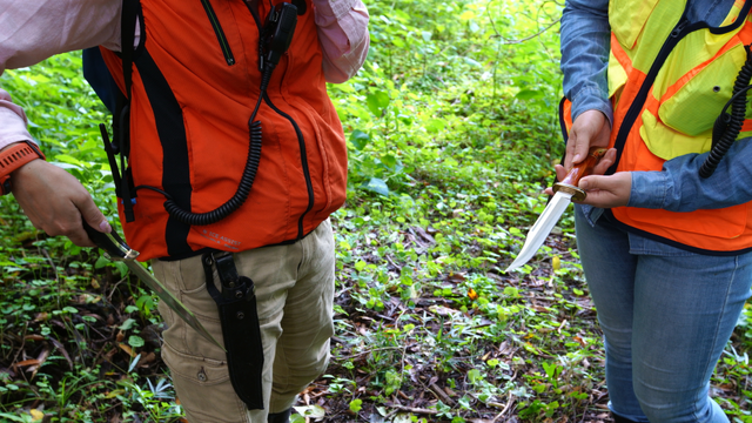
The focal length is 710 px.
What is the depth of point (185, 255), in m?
1.181
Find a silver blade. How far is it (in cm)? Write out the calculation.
Pixel: (170, 300)
Edge pixels: (123, 260), (225, 350)
Apparent size = √((225 - 123)² + (350 - 260)²) = 136 px
Actual size ≈ 22.2 cm
Distance = focal length · actual size / apparent size = 710 · 22.2 / 136 = 115.9 cm
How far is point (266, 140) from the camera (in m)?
1.179
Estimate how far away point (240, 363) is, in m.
1.223
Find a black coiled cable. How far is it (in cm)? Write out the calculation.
Pixel: (243, 180)
Edge pixels: (195, 225), (273, 66)
Apparent size = √((273 - 195)² + (225 - 66)²) = 177 px
Actual size ≈ 28.7 cm
Distance = focal length · actual size / apparent size = 710 · 28.7 / 177 = 115.1 cm
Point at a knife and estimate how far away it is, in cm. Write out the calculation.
Pixel: (145, 276)
Edge pixels: (82, 220), (226, 350)
Apparent size = √((226 - 82)² + (350 - 220)²) = 194 px
Actual size ≈ 30.2 cm
Distance = focal length · actual size / apparent size = 710 · 30.2 / 194 = 110.5 cm
